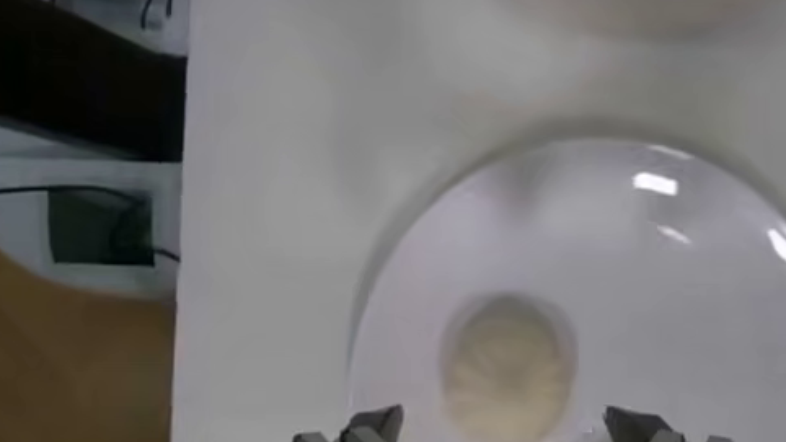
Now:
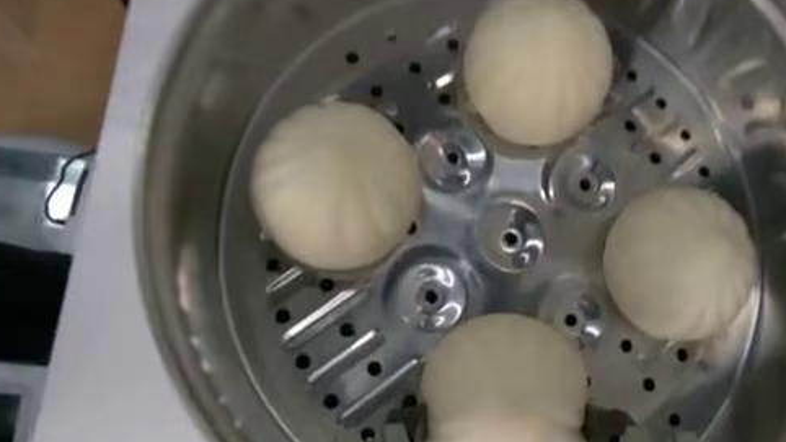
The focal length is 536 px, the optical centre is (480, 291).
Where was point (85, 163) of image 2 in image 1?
out of view
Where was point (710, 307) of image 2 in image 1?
out of view
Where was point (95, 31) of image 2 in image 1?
out of view
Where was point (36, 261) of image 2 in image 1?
[147, 55]
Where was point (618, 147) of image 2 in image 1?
out of view
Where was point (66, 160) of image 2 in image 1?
out of view
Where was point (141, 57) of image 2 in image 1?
out of view
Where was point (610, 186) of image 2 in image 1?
out of view
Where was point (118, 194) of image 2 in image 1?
out of view
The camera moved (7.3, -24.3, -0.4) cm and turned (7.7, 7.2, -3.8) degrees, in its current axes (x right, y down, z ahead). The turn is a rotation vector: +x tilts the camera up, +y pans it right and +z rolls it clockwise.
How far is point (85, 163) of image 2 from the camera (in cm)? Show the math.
Match in image 1: out of view, so can't triangulate
Depth by eye ~ 89.6 cm
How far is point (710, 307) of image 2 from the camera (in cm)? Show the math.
Match in image 1: out of view, so can't triangulate
Depth by eye ~ 23.8 cm
